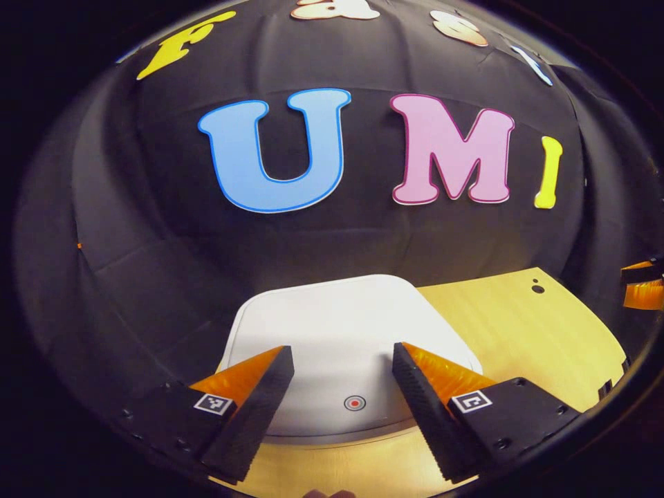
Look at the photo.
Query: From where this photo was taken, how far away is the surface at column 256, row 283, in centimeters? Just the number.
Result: 66.1
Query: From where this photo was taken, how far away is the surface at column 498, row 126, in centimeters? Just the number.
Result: 37.0
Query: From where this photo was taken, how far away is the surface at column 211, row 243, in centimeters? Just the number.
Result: 57.3
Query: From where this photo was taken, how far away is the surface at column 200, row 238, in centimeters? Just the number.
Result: 56.2
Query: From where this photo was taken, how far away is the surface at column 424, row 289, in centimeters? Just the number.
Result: 67.6
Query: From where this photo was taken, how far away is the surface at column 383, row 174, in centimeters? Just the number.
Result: 47.2
